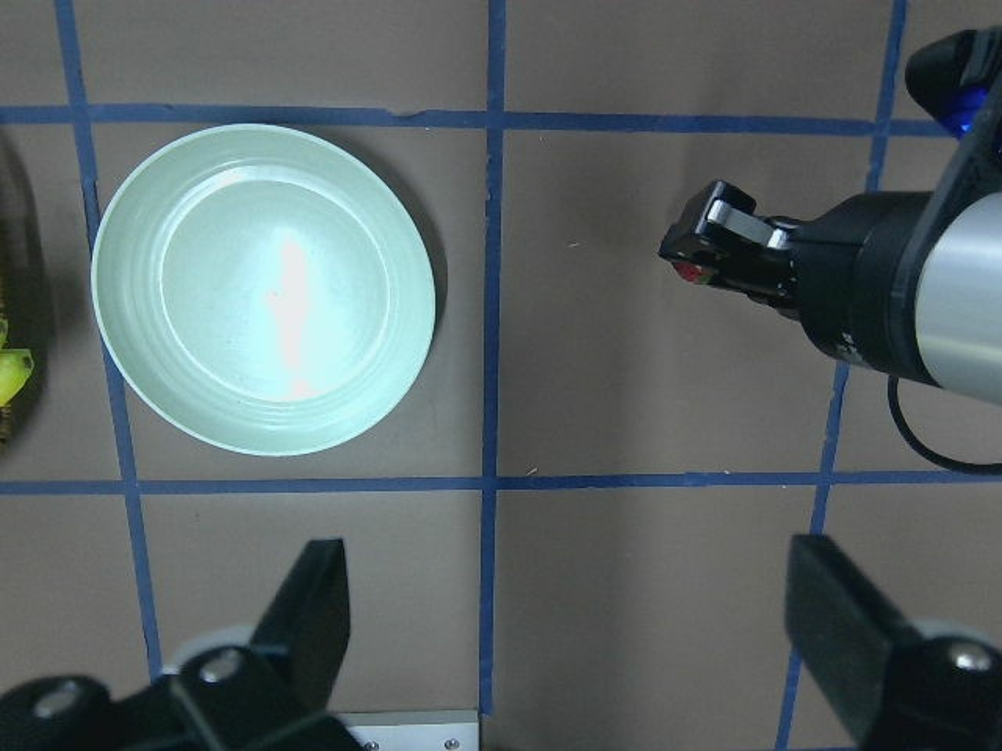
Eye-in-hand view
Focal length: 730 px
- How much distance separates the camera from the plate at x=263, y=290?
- Depth: 44.7 centimeters.
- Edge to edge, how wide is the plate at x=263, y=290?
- 19.7 centimeters or so.
